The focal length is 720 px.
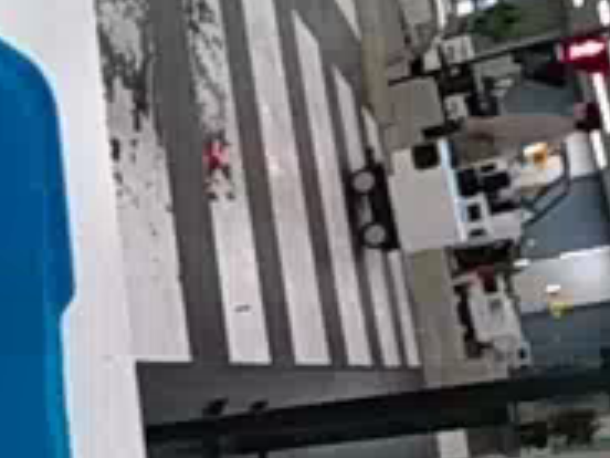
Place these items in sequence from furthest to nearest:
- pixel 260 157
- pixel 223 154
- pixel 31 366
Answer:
pixel 260 157 > pixel 223 154 > pixel 31 366

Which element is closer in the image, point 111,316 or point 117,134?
point 111,316

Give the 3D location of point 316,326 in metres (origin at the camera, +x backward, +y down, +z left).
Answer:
(-3.612, 0.486, -0.044)

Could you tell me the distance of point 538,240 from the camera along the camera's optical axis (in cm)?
745.3

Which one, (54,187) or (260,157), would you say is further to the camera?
(260,157)

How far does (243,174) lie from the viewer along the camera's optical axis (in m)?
3.099

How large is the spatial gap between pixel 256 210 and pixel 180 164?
0.690 m

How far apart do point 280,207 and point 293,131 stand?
68.5 centimetres

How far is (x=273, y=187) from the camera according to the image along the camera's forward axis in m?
3.465

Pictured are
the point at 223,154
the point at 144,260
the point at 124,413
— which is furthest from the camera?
the point at 223,154

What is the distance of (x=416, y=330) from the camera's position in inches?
248.83

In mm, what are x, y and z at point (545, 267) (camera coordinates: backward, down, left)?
(-7355, 378, -2232)

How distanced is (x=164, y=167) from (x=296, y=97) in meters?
1.992

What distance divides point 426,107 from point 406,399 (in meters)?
5.923

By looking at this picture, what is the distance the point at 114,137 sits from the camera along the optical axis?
2.097 meters

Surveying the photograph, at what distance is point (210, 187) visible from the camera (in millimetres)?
2713

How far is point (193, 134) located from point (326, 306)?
1500mm

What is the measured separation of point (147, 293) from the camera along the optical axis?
2.066m

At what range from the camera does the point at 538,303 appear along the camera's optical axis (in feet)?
24.052

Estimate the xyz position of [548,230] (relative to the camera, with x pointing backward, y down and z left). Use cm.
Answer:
(-743.1, 3.1, -227.6)

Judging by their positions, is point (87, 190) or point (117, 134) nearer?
point (87, 190)

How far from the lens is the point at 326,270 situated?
4.030 metres

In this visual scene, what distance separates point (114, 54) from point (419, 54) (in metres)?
5.289
